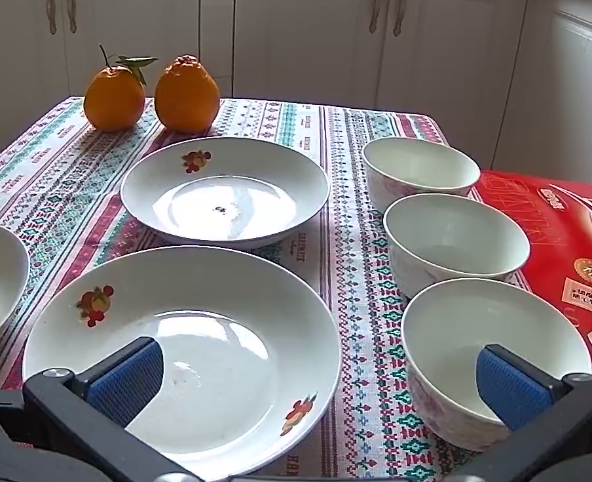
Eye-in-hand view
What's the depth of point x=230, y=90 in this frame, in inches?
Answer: 48.1 inches from the camera.
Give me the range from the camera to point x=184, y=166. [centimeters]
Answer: I'd estimate 47.2 centimeters.
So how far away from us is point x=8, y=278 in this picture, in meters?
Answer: 0.313 meters, roughly.
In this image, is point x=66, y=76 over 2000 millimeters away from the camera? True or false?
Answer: false
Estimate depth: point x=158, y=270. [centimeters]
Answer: 32.5 centimeters, roughly.
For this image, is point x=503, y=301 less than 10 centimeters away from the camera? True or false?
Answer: false
